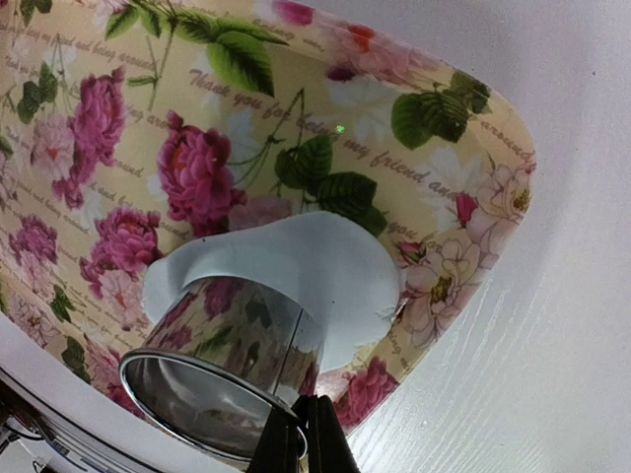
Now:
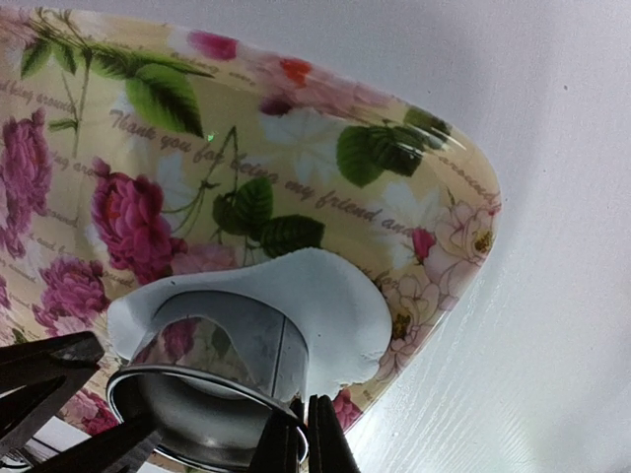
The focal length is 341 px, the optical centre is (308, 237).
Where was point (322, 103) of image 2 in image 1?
[382, 69]
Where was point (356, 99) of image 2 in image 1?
[411, 62]
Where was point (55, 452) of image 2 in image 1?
[73, 426]
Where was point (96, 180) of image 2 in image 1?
[167, 132]
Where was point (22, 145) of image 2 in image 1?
[98, 99]
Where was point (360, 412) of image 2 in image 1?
[395, 383]
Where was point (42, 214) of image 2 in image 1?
[108, 164]
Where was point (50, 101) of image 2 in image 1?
[132, 60]
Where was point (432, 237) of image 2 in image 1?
[474, 202]
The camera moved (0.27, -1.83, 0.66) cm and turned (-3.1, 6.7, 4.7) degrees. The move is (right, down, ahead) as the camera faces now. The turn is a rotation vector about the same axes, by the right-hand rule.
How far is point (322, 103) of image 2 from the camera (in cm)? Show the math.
In image 1: (382, 69)
Lens distortion: too large to triangulate
Estimated depth ~ 6.8 cm
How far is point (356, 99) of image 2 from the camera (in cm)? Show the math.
In image 1: (411, 62)
Lens distortion: too large to triangulate
Estimated depth ~ 6.0 cm
